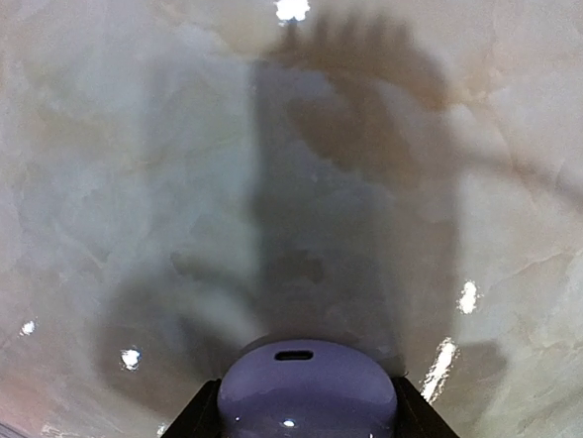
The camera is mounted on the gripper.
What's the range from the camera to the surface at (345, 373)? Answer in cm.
7.5 cm
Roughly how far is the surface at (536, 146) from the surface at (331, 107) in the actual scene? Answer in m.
0.046 m
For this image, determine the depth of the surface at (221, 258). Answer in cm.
7.6 cm
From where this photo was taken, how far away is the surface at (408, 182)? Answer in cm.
6.5 cm
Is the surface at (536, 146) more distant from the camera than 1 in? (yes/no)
yes
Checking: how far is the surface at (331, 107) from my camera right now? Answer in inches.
2.4 in
